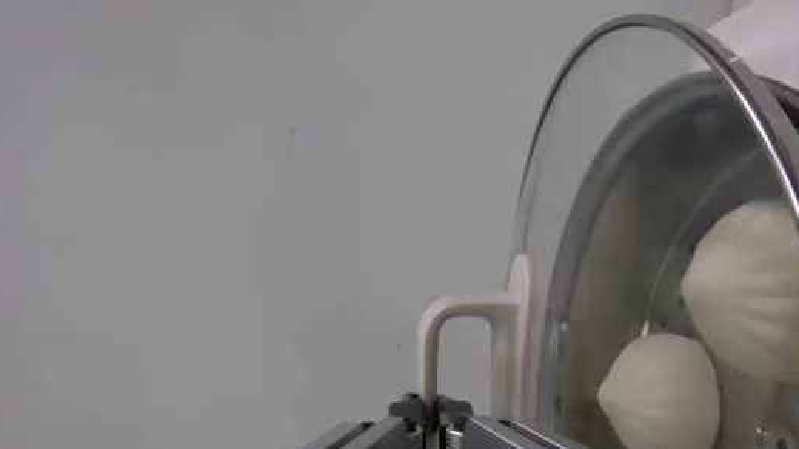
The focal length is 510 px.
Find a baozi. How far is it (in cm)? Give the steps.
Pixel: (659, 389)
Endpoints: (598, 401), (718, 401)
Apparent size = 718 - 598 = 120 px
Real size ≈ 6.4 cm
Distance from the camera = focal length * real size / apparent size = 510 * 6.4 / 120 = 27.2 cm
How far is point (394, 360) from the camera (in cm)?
57.8
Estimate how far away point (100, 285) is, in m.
0.577
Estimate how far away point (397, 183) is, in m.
0.550
